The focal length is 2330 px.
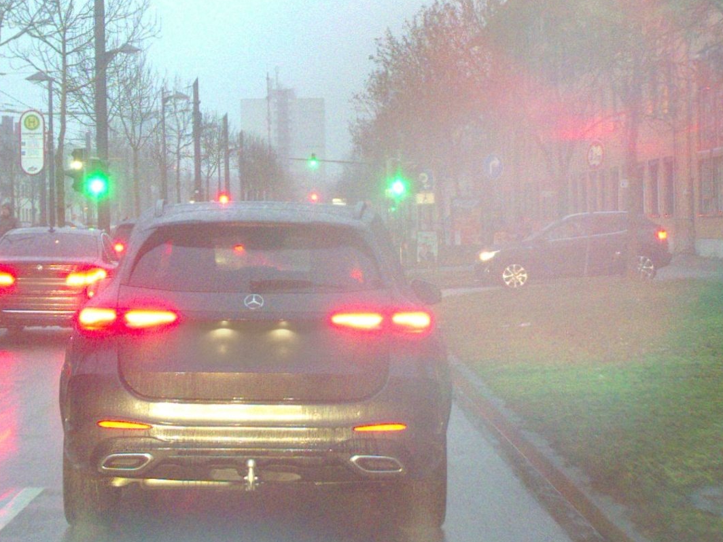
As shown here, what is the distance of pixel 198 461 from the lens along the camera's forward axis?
1024cm

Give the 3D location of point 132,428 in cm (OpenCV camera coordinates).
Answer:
(-101, 69, 1026)

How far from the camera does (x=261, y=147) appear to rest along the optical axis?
33.9 ft

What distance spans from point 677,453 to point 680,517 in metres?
3.03

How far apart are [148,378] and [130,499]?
550 mm

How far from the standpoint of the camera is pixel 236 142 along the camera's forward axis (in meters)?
10.4

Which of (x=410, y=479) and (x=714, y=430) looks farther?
(x=714, y=430)

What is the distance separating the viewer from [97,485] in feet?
33.5

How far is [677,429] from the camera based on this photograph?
15.1 meters

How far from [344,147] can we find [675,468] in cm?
339

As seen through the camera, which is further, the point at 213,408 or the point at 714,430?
the point at 714,430

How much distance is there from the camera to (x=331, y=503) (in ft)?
33.7

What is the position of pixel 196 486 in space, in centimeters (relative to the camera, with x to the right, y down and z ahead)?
(-73, 94, 1025)

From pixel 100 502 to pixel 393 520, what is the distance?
1.29m

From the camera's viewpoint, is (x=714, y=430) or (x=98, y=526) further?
(x=714, y=430)

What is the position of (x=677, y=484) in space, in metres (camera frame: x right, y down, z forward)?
(1.65, 1.11, 12.20)

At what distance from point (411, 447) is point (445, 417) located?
0.20 meters

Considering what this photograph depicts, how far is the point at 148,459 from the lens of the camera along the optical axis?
1026 cm

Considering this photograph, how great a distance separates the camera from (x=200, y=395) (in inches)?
407

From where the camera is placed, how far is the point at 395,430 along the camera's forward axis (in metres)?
10.2

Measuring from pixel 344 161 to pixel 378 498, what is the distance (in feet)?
4.87
